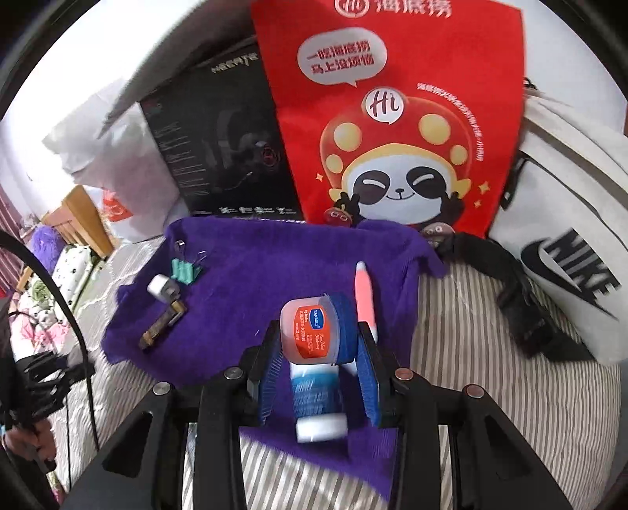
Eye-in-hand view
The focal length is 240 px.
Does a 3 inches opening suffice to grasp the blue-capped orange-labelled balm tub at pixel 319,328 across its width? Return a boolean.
true
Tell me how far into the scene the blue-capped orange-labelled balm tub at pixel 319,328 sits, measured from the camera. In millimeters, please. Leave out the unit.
107
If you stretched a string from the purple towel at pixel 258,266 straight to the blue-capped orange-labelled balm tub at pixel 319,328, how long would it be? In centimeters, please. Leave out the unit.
18.5
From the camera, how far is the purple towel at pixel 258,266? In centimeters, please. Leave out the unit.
27.6
